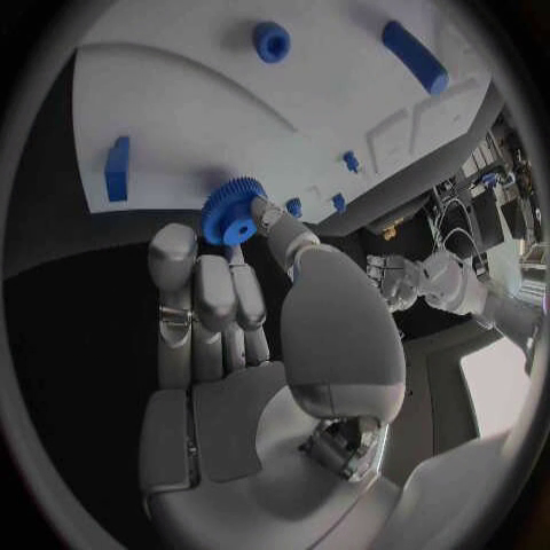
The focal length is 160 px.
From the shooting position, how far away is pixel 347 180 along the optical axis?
202 mm

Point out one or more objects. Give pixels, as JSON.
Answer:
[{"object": "blue gear", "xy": [234, 212]}]

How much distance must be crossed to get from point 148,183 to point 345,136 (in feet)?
0.60

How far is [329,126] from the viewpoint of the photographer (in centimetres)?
10.4

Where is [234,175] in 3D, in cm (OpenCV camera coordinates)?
(-3.4, -7.5, 13.2)

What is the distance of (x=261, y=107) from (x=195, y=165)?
62 mm

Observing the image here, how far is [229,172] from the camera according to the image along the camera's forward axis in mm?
126

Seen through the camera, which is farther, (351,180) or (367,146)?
(351,180)

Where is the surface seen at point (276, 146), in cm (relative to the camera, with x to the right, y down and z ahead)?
(0.6, -8.9, 11.5)

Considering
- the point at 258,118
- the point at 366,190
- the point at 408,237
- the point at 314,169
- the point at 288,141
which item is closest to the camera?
the point at 258,118

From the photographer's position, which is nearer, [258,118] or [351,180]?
[258,118]

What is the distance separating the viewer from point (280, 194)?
0.19m

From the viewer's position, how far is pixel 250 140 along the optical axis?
0.10m

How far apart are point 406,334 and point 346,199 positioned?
289.6cm

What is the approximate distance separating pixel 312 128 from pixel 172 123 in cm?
10.4

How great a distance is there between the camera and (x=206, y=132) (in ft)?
0.27

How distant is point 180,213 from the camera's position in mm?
155

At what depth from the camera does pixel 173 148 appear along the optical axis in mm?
80
